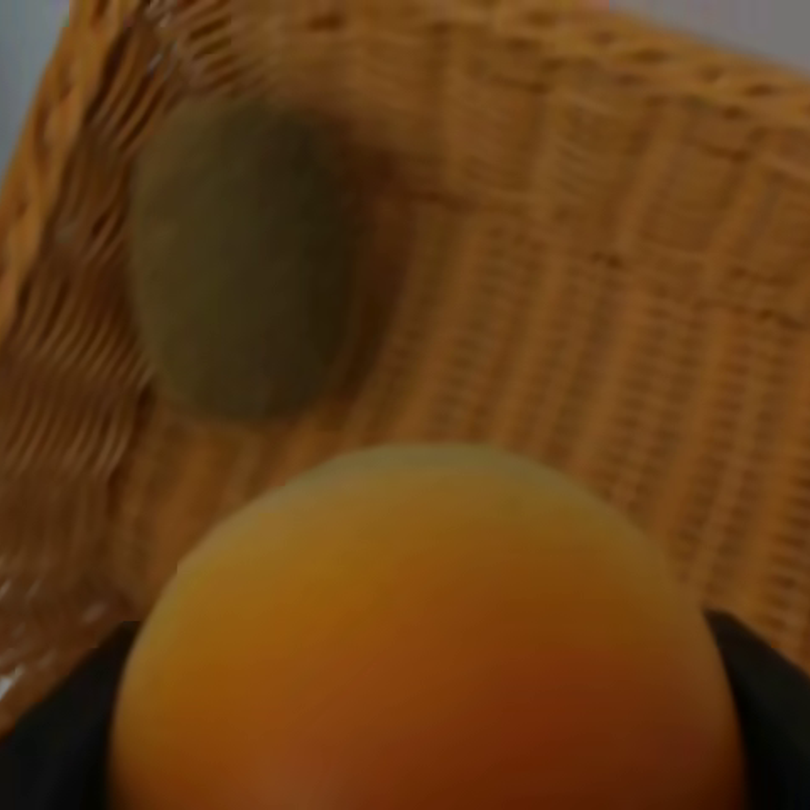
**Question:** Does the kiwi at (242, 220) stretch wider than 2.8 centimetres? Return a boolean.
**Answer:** true

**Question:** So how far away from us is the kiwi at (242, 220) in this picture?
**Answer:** 22.9 centimetres

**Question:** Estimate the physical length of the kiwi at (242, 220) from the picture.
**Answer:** 7.3 centimetres

